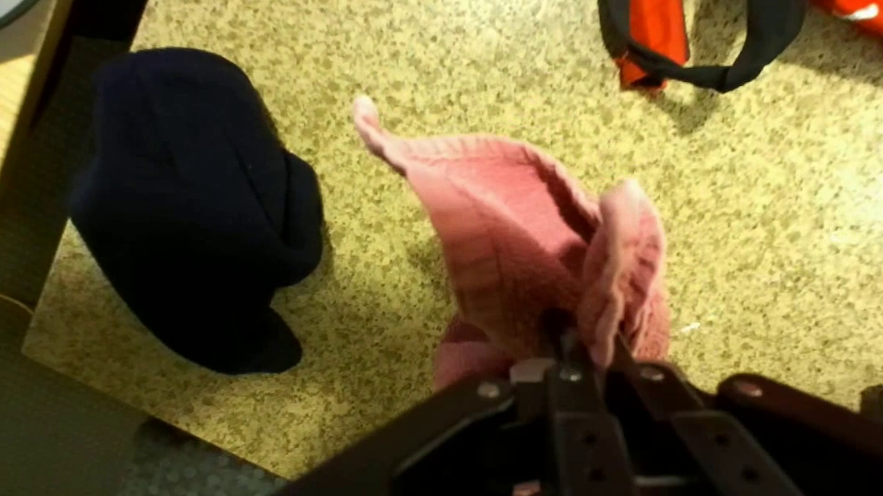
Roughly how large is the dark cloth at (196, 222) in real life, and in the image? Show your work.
Real size ~ 18.8 cm
Edge pixels: (172, 348), (228, 61)
Size in the image = sqrt((228 - 172)**2 + (348 - 61)**2) = 292 px
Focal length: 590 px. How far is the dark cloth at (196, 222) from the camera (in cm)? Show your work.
Distance from the camera = focal length * real size / size in the image = 590 * 18.8 / 292 = 38.0 cm
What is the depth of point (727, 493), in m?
0.085
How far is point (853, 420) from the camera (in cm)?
11.1
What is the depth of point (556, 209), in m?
0.165
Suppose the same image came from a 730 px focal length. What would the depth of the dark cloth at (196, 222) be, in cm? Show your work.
Distance from the camera = focal length * real size / size in the image = 730 * 18.8 / 292 = 47.0 cm
